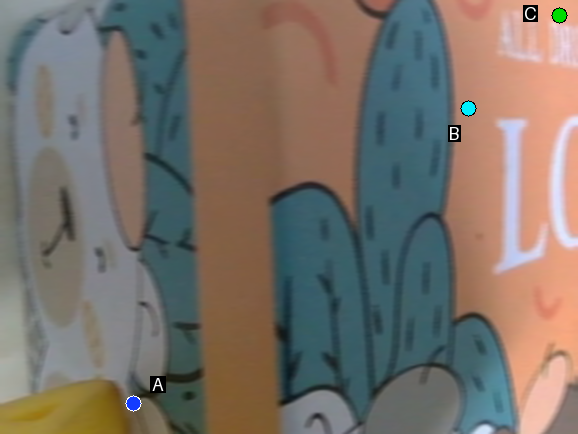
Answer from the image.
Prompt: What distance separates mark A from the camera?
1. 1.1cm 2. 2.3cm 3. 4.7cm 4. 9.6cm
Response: 4

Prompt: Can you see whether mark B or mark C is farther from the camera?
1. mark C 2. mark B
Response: 1

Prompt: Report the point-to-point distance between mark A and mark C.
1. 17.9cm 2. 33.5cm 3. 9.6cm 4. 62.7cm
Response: 3

